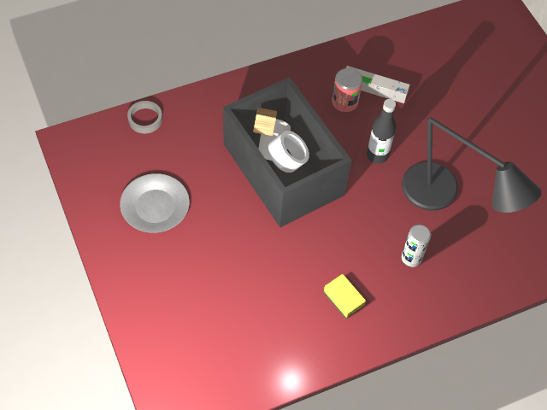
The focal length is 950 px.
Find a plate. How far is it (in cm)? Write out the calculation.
Pixel: (154, 202)
Endpoints: (120, 203), (188, 203)
Apparent size = 188 - 120 = 68 px
Physical size ≈ 17.6 cm
Depth = focal length × physical size / apparent size = 950 × 17.6 / 68 = 245.9 cm
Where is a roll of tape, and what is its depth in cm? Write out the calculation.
Pixel: (292, 147)
Endpoints: (277, 137), (299, 166)
Apparent size = √((299 - 277)² + (166 - 137)²) = 36 px
Physical size ≈ 9.2 cm
Depth = focal length × physical size / apparent size = 950 × 9.2 / 36 = 242.8 cm
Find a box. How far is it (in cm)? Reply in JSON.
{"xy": [383, 86], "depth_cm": 264.7}
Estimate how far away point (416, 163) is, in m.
2.554
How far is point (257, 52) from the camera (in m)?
3.771
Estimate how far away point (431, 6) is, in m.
3.933
